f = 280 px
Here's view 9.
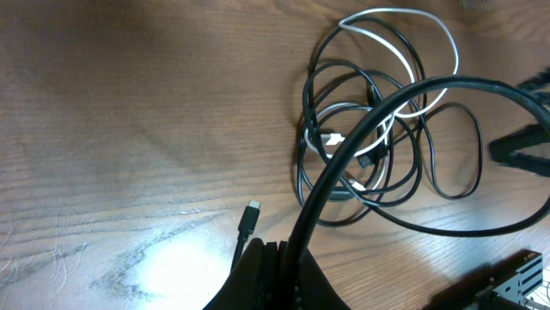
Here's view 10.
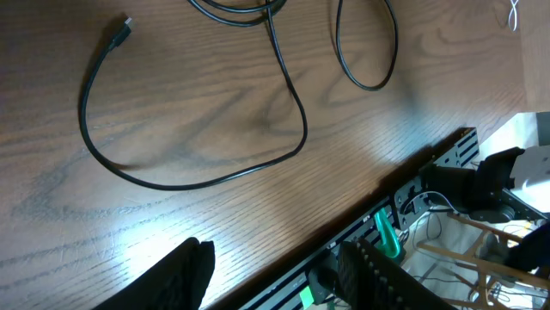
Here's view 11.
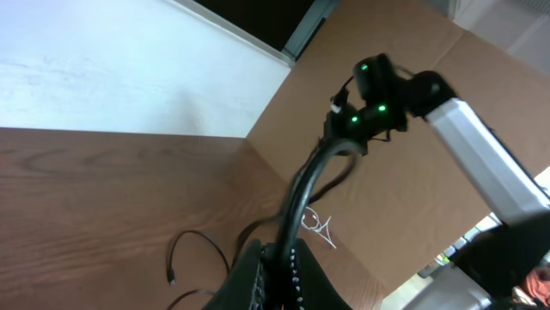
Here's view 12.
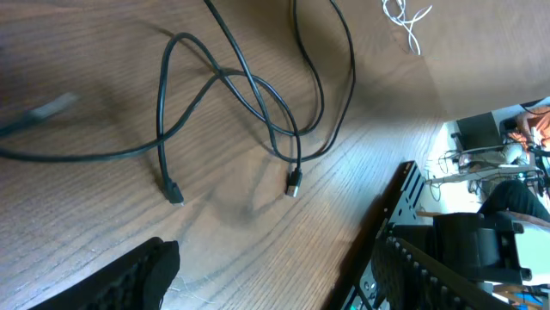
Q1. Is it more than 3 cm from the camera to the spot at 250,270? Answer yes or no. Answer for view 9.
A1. yes

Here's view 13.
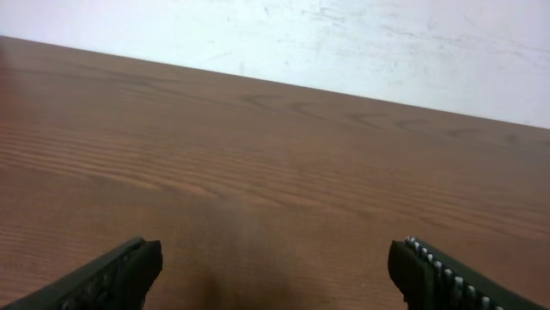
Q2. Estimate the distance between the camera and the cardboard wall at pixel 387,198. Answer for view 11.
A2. around 94.6 cm

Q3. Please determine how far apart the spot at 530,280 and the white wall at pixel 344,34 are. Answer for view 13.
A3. around 45.7 cm

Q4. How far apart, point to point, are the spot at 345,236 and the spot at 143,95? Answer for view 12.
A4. around 30.6 cm

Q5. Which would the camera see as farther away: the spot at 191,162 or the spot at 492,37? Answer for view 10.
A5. the spot at 492,37

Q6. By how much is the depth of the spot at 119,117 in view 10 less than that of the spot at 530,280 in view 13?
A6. 4.9 cm

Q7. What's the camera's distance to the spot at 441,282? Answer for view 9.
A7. around 40.4 cm

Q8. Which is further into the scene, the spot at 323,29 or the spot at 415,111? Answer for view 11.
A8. the spot at 323,29

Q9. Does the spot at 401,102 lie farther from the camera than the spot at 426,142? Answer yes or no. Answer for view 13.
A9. yes

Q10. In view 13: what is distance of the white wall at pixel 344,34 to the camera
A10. around 53.5 cm

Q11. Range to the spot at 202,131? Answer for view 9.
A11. around 24.1 cm

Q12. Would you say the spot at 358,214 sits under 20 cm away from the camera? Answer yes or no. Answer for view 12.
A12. no

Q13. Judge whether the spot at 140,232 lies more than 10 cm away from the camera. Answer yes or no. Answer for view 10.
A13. yes

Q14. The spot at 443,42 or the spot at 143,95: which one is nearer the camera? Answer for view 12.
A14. the spot at 143,95

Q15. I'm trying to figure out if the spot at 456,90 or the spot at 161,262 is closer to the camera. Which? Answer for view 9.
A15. the spot at 161,262

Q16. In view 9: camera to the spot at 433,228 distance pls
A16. around 39.2 cm

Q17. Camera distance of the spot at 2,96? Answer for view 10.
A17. around 19.6 cm

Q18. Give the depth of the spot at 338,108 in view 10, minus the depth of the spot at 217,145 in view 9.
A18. 12.7 cm

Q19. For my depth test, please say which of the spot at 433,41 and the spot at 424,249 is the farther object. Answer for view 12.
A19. the spot at 433,41

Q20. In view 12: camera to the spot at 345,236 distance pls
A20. around 38.9 cm

